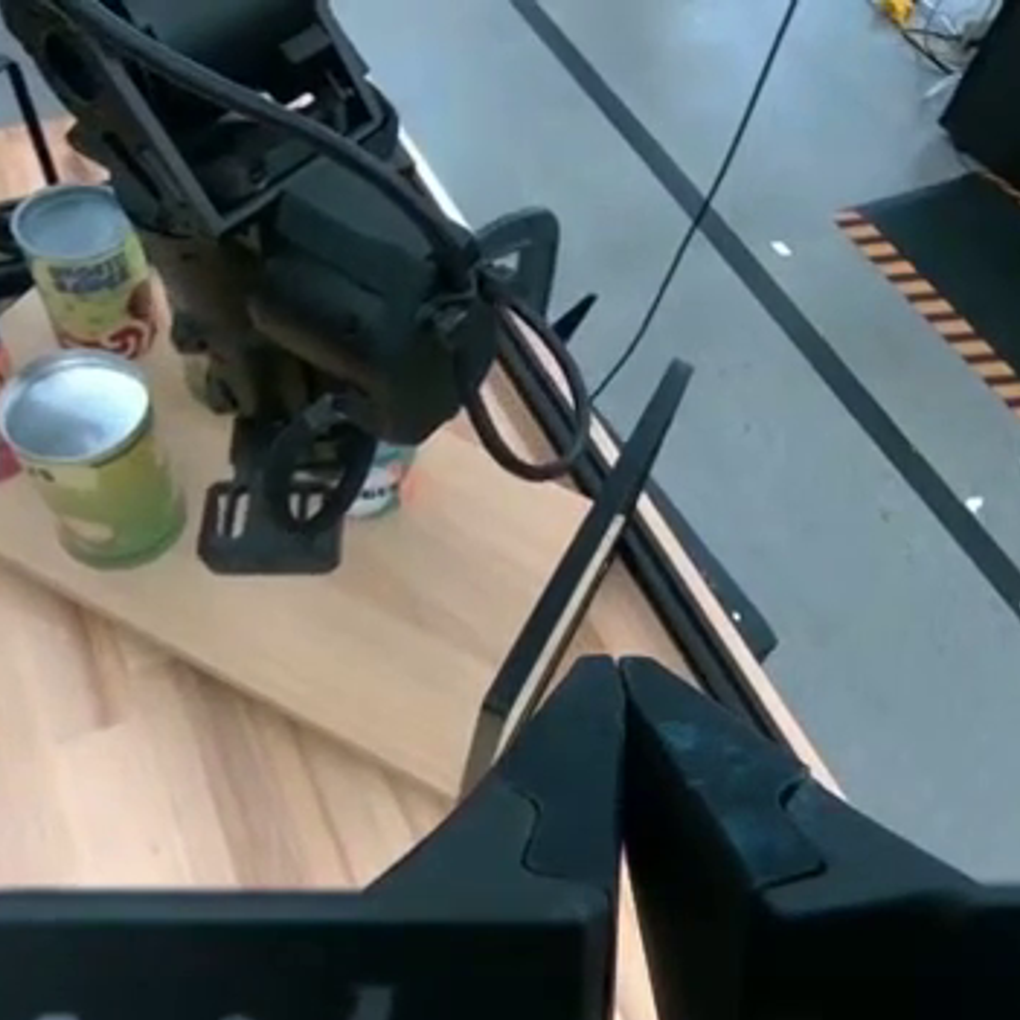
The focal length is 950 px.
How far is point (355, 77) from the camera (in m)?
0.302
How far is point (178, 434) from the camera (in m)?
0.559
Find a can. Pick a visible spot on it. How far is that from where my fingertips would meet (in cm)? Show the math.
Where the fingertips would meet: pixel (627, 691), depth: about 10.9 cm
Can: pixel (74, 396), depth: about 44.5 cm
Forward = object depth - fingertip depth = 44.5 - 10.9 = 33.6 cm
Right of the fingertips: about -22.8 cm
Down from the fingertips: about -8.1 cm
Distance = sqrt(forward^2 + right^2 + down^2) = sqrt(33.6^2 + (-22.8)^2 + (-8.1)^2) = 41.4 cm
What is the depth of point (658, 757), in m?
0.083
